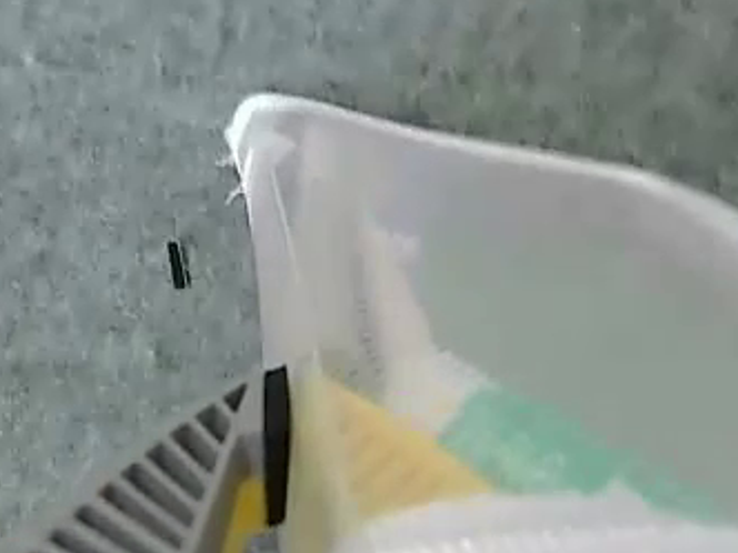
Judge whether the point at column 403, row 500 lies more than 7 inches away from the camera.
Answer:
No.
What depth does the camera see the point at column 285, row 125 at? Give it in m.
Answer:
0.258 meters.
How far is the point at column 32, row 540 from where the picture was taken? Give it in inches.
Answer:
3.7 inches.
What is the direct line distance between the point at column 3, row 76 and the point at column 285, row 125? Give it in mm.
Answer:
71 millimeters.
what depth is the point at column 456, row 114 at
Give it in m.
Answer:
0.270 meters.
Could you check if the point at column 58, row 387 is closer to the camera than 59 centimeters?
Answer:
Yes.
